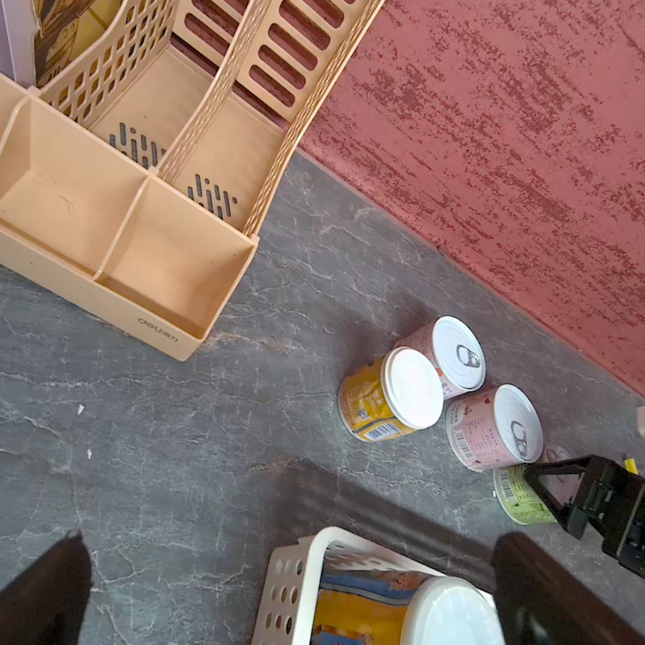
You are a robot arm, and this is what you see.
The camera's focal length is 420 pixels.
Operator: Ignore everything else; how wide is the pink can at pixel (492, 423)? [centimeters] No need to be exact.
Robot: approx. 10 centimeters
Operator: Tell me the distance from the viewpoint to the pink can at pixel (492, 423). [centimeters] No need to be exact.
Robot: approx. 42 centimeters
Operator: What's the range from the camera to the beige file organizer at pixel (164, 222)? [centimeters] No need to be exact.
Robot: approx. 31 centimeters
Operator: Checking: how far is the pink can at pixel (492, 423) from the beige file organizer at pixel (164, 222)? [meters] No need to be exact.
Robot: approx. 0.36 meters
